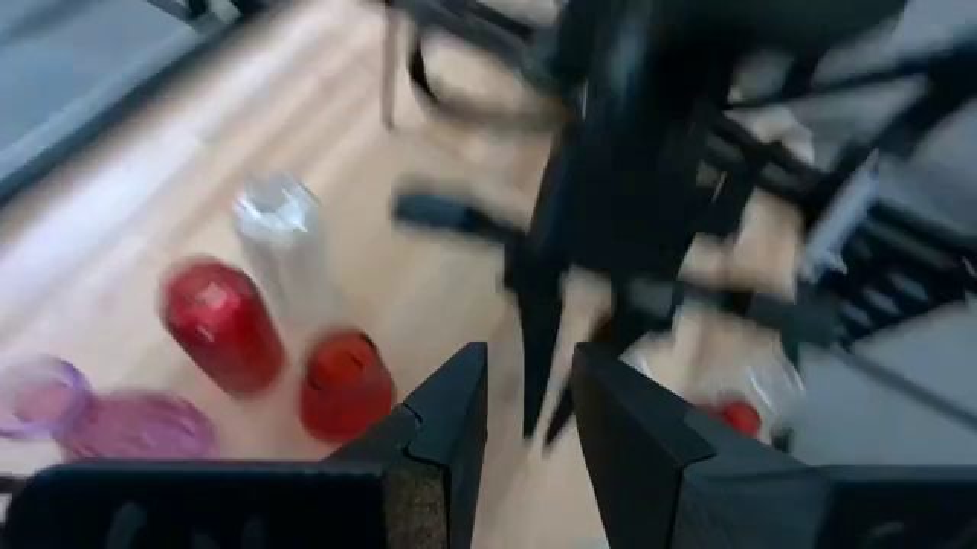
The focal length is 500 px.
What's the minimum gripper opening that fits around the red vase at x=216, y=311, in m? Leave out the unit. 0.048
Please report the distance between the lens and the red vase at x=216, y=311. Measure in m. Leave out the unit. 0.265
